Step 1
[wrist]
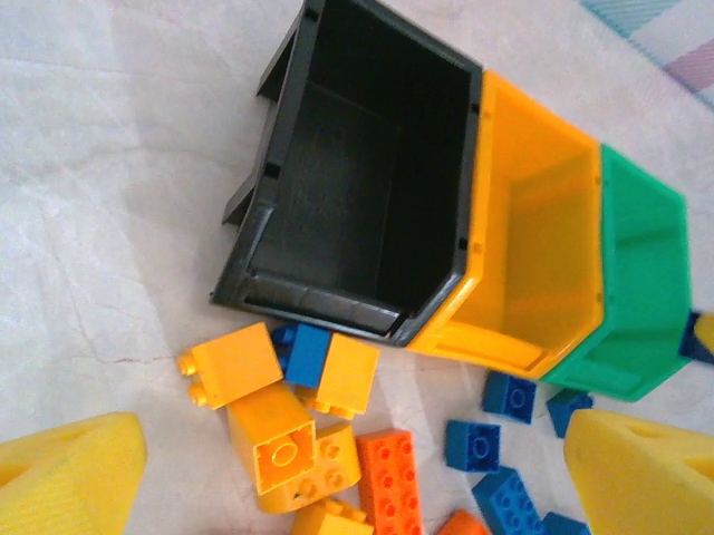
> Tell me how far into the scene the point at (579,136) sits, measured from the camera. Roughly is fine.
Roughly 318 mm
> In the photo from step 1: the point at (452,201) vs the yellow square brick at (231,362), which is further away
The point at (452,201)
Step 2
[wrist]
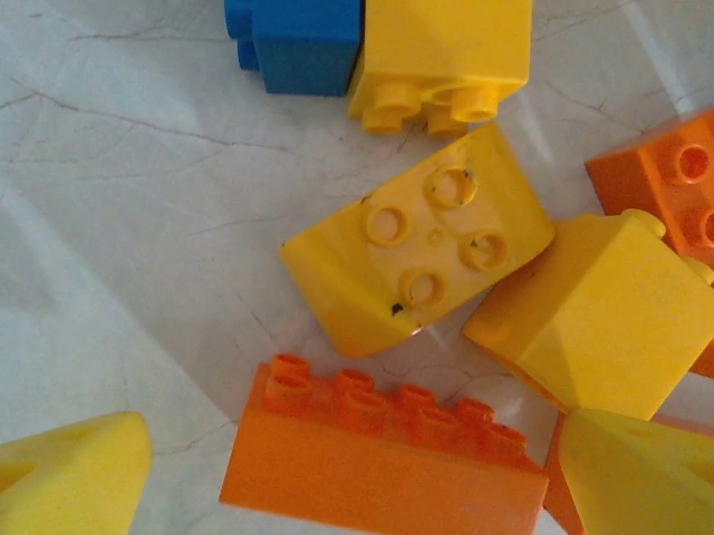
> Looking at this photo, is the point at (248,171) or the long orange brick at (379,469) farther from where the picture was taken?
The point at (248,171)
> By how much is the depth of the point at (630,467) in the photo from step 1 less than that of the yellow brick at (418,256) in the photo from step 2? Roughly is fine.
20 mm
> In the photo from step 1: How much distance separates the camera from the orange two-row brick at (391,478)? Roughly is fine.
Roughly 259 mm
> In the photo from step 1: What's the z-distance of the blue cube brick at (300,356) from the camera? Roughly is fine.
Roughly 235 mm
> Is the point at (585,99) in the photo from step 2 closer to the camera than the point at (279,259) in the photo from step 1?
Yep
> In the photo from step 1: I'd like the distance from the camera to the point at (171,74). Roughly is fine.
Roughly 259 mm
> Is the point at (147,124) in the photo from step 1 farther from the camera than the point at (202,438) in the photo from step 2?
Yep
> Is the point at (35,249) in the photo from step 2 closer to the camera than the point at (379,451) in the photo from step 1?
Yep
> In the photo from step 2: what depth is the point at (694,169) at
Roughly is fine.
Roughly 100 mm
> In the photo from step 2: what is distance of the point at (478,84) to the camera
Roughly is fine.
Roughly 83 mm
